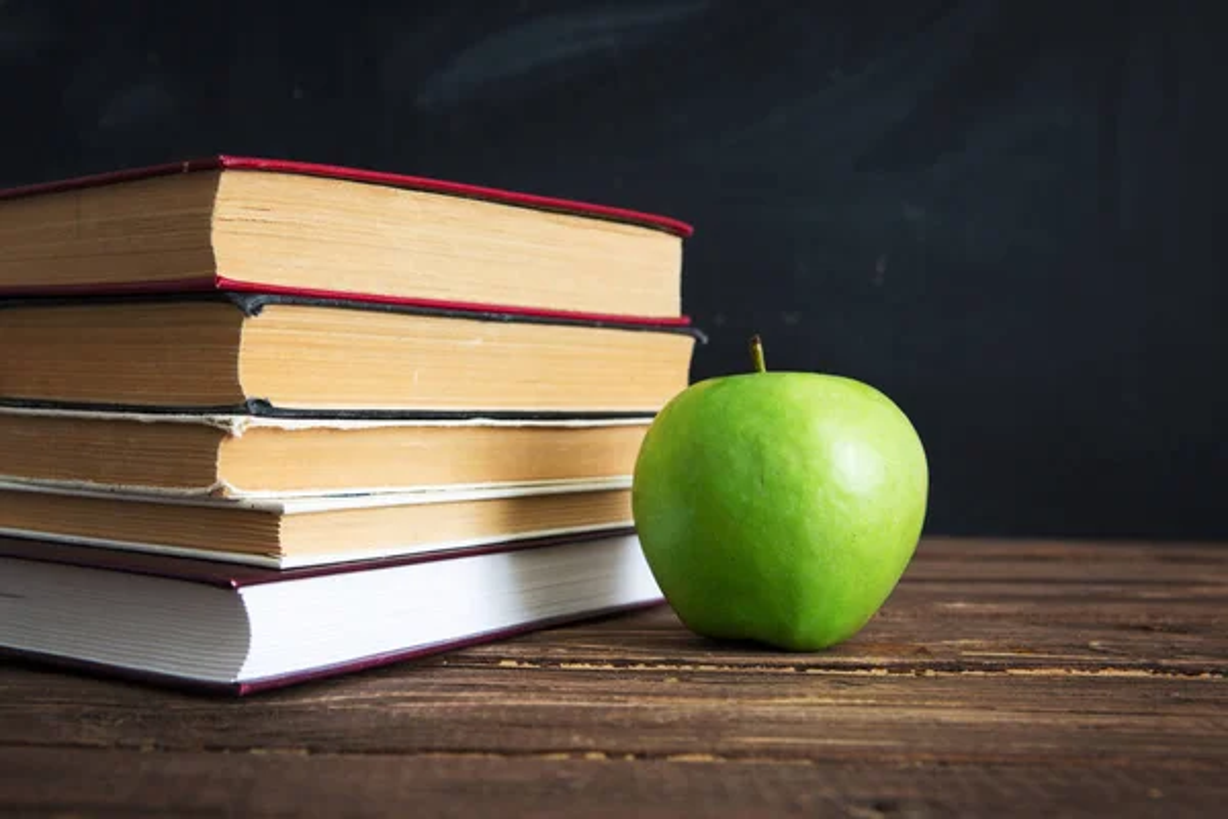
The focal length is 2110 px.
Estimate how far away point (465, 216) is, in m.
0.578
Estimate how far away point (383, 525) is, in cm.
55.6
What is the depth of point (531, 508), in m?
0.606
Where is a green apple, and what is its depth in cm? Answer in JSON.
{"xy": [780, 506], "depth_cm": 56.4}
